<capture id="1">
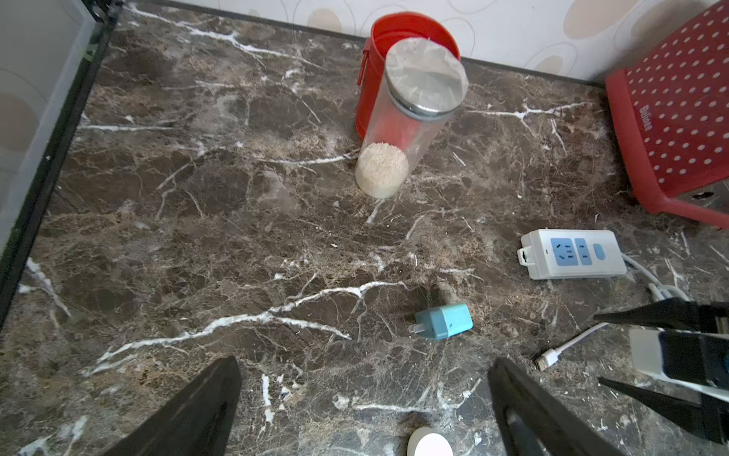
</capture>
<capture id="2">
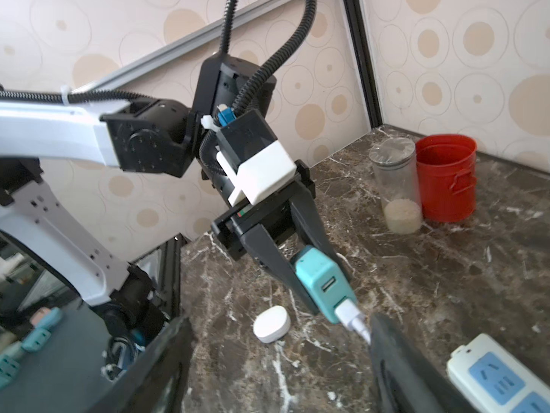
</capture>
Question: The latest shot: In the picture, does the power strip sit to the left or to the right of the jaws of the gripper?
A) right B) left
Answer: A) right

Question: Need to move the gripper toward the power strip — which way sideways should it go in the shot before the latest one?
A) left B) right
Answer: B) right

